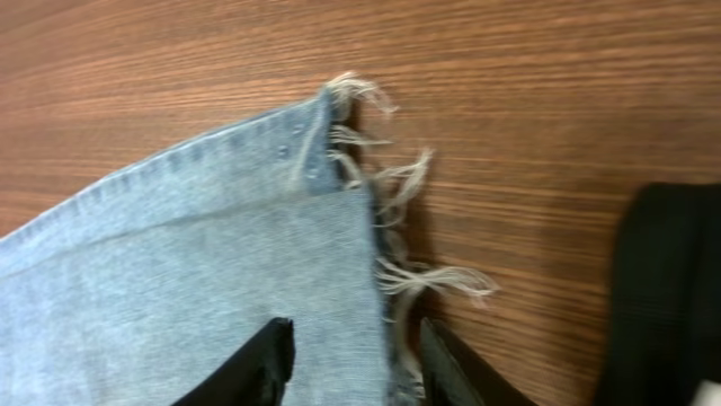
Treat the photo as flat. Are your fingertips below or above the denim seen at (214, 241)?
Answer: below
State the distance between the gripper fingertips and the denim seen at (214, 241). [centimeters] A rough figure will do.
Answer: 11
